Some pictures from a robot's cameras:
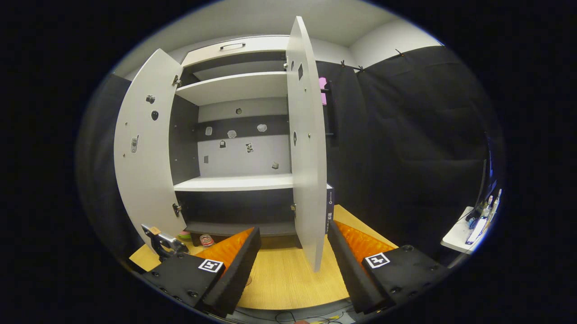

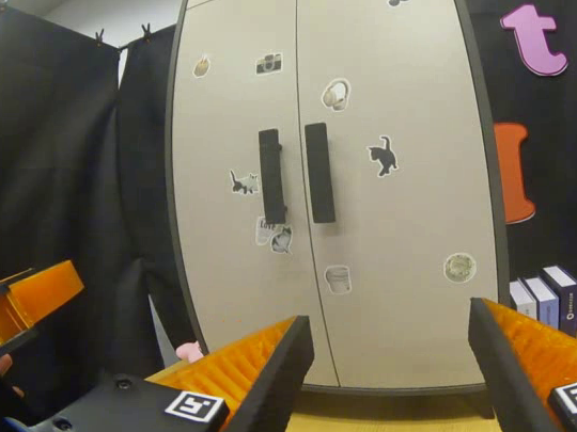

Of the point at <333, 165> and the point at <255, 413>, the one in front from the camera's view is the point at <255, 413>.
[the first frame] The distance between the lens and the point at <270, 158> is 74 cm.
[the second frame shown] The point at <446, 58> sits 38 cm from the camera.
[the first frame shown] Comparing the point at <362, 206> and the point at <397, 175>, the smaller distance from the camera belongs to the point at <397, 175>.
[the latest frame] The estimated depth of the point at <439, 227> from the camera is 41 cm.
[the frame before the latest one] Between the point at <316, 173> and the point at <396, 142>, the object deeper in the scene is the point at <396, 142>.
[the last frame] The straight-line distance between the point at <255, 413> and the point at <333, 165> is 41 cm.
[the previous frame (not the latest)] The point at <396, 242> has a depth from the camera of 74 cm.
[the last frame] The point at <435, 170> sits 41 cm from the camera.
